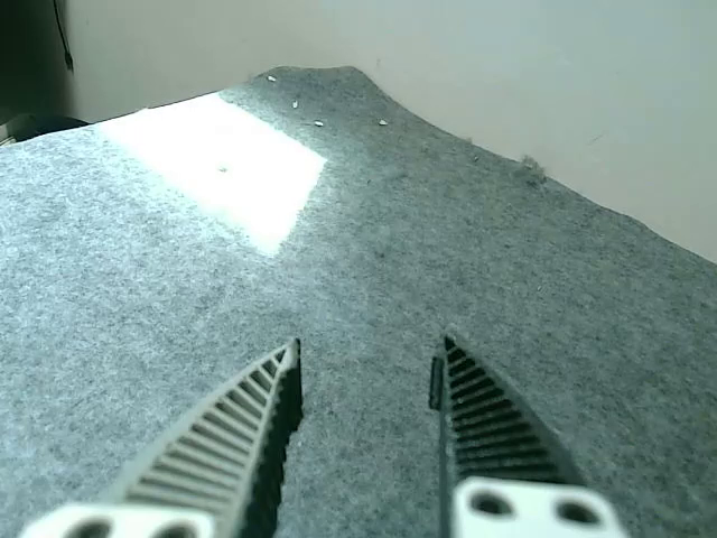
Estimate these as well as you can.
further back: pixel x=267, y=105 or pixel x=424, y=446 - pixel x=267, y=105
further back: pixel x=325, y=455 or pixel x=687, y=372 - pixel x=687, y=372
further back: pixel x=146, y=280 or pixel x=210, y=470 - pixel x=146, y=280
